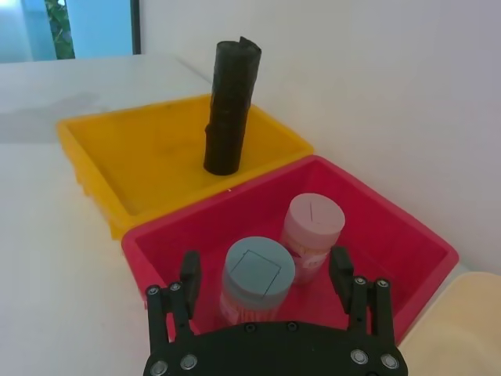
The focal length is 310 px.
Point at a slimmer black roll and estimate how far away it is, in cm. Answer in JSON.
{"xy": [237, 58], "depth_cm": 31.4}
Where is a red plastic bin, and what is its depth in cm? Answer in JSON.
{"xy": [390, 246], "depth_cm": 32.2}
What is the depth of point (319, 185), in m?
0.37
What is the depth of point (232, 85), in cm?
33.1
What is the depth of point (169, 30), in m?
0.70
